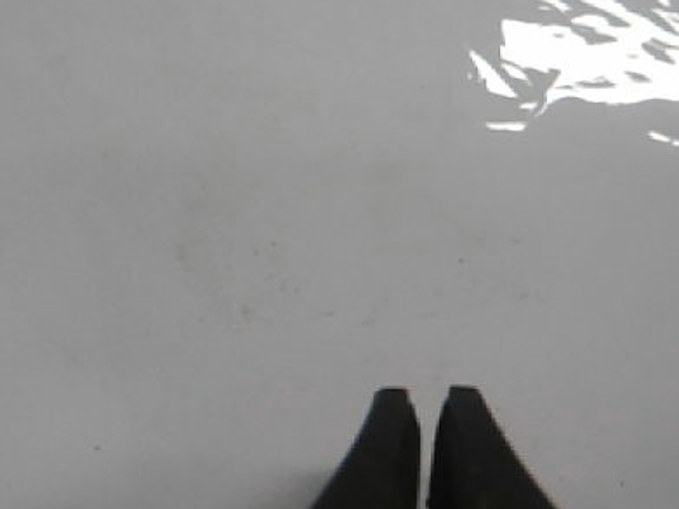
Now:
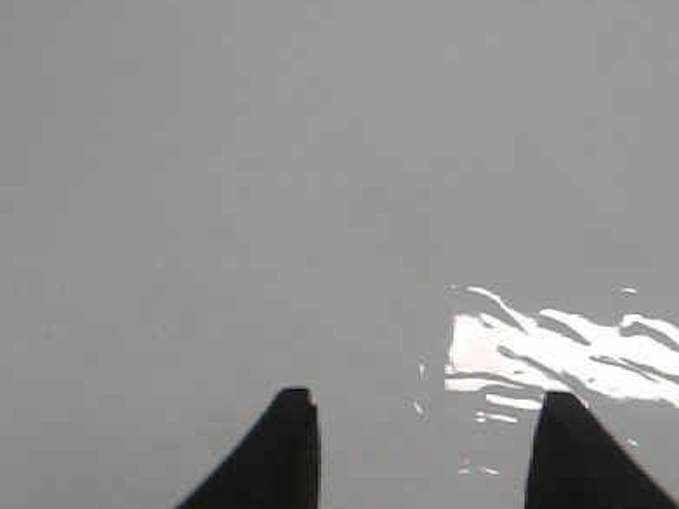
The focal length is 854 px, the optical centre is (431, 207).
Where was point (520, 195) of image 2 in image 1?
out of view
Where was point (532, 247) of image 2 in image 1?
out of view
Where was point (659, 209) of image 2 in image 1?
out of view
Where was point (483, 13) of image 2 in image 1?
out of view
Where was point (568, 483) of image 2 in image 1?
on the gripper
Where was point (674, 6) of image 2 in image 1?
out of view
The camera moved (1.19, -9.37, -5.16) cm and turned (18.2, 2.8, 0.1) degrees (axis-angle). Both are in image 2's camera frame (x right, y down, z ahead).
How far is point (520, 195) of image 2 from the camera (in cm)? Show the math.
In image 1: out of view, so can't triangulate
Depth ≈ 27.7 cm
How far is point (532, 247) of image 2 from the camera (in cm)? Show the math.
In image 1: out of view, so can't triangulate
Depth ≈ 27.1 cm
